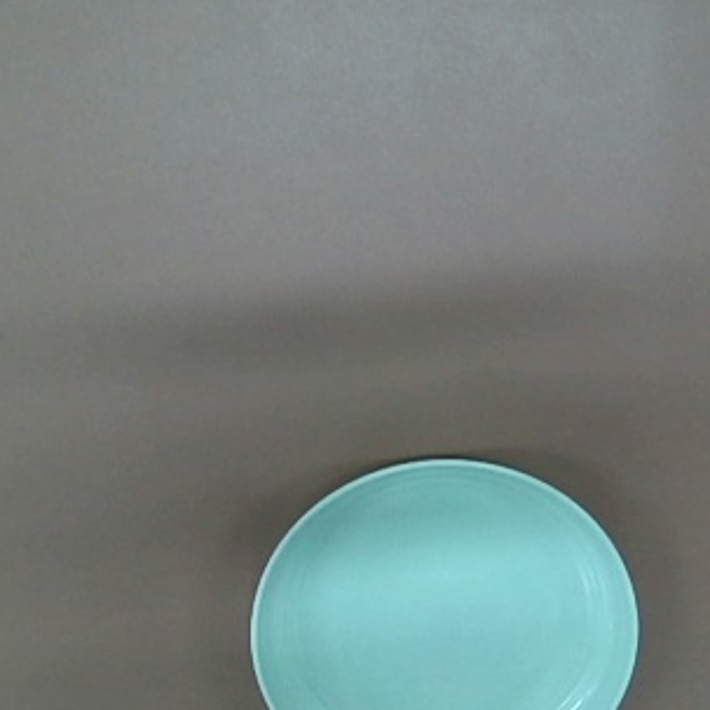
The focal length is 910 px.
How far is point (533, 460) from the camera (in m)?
0.46
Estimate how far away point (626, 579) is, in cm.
45.7
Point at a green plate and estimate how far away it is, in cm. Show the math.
Location: (444, 633)
Opposite edges: (254, 631), (636, 631)
Size in pixels = 636 - 254 = 382 px
Real size ≈ 19.6 cm
Depth = focal length · real size / size in pixels = 910 · 19.6 / 382 = 46.7 cm
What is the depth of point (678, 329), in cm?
44.6
